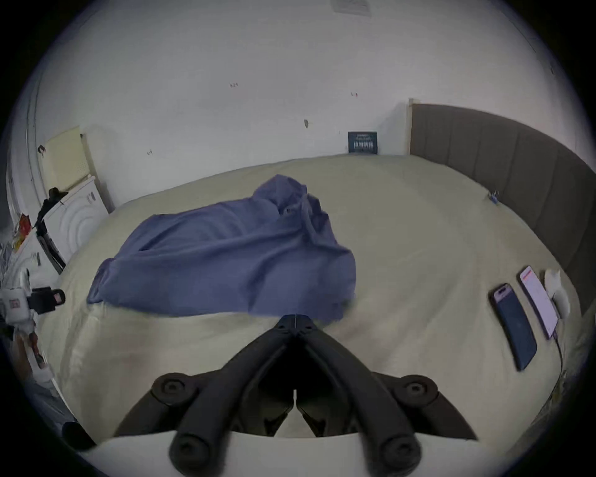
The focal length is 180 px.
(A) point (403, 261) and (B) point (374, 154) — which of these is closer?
(A) point (403, 261)

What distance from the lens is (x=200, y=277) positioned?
0.749 ft

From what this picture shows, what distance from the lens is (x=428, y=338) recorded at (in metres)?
0.149

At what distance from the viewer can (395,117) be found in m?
0.753

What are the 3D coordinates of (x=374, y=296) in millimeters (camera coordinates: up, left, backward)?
(-74, -99, -207)

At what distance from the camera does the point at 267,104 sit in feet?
2.349

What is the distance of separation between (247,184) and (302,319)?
23.44 inches

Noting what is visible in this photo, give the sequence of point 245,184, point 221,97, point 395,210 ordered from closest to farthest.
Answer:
point 395,210 → point 245,184 → point 221,97

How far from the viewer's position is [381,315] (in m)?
0.186

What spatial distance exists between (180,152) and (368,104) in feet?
3.612

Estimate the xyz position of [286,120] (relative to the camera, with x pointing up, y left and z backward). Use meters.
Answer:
(0.609, 0.062, -0.777)

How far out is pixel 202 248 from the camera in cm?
25.3

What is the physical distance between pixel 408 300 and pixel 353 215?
206 millimetres

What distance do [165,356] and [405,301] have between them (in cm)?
32.6

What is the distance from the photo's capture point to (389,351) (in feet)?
0.496

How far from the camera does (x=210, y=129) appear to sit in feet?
2.489

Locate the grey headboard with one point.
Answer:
[516,161]

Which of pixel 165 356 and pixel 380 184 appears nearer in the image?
pixel 165 356
